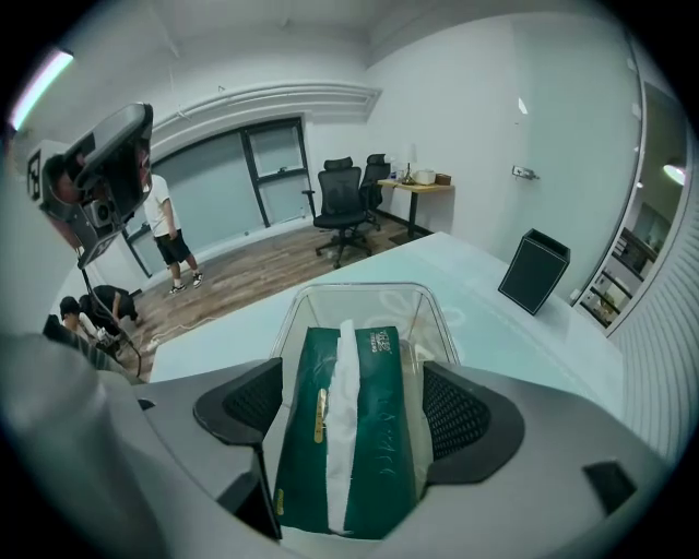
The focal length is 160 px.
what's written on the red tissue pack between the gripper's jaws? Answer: the pack is green, not red
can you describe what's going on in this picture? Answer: a gripper is positioned over a clear container with a pack of tissues in it, on a pale table. there's a black holder off to the right, and office chairs and a small desk further back. on the left, one person is standing by the windows and someone else is down near the floor.
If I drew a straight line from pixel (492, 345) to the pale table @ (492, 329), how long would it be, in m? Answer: 0.04
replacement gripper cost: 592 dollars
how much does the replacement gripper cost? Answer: the replacement gripper costs 592 dollars.
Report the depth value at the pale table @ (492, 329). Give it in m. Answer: 0.24
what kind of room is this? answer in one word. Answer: office
